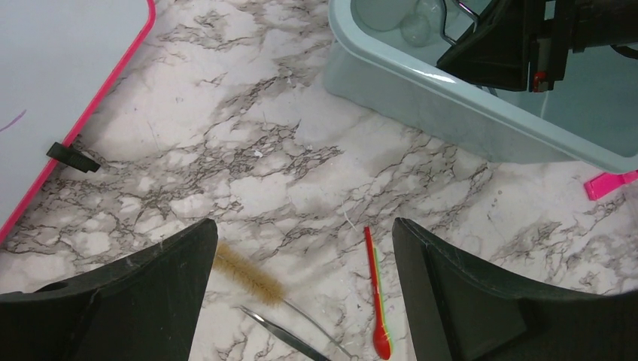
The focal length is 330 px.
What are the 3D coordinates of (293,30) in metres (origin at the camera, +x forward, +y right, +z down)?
(0.356, -0.032, -0.169)

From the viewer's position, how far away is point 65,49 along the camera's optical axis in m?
0.252

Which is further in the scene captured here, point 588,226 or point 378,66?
point 588,226

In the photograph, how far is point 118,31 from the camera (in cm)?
27.5

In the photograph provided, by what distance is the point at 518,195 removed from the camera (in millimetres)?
410

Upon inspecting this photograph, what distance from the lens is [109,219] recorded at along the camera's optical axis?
0.305 m

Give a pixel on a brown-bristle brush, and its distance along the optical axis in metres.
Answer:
[248,276], 0.330 metres

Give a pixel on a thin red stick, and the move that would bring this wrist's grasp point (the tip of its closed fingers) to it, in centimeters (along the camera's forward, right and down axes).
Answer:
[376,293], offset (20.8, 6.7, 10.1)

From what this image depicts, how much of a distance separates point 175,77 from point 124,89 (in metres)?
0.049

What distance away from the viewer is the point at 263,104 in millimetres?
344

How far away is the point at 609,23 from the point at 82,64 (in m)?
0.382

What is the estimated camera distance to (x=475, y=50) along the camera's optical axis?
26.3cm

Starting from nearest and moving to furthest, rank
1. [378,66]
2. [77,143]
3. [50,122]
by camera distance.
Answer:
1. [378,66]
2. [50,122]
3. [77,143]

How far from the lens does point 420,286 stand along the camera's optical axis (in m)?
0.110

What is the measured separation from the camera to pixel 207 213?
325mm

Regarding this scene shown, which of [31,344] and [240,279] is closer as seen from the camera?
[31,344]

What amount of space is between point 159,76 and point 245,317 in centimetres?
25.7

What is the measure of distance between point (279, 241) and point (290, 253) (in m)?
0.017

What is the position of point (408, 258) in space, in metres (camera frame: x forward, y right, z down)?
(0.126, 0.033, 0.029)
